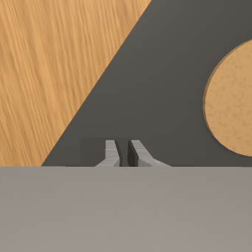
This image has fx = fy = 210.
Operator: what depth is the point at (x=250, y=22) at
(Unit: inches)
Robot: 6.9 in.
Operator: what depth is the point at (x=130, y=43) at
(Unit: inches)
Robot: 6.5 in.
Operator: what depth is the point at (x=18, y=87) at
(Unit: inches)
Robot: 6.4 in.
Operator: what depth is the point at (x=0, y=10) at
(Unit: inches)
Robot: 5.5 in.
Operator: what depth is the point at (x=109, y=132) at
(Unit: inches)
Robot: 7.5 in.
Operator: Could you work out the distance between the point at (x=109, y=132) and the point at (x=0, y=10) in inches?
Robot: 5.3 in.
